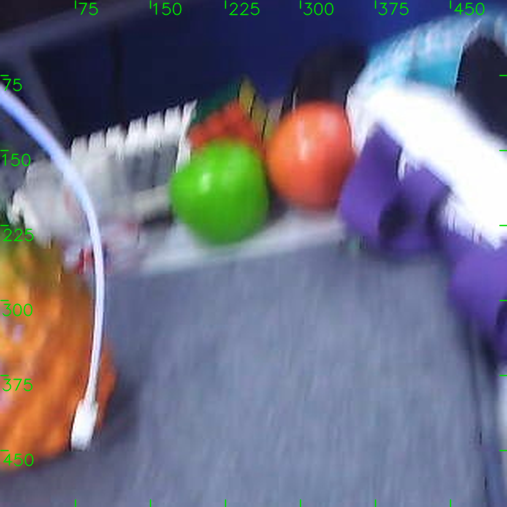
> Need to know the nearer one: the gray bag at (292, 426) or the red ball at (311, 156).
gray bag
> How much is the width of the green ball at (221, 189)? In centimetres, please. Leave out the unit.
7.8
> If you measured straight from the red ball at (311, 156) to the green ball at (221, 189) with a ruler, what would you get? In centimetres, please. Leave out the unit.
7.2
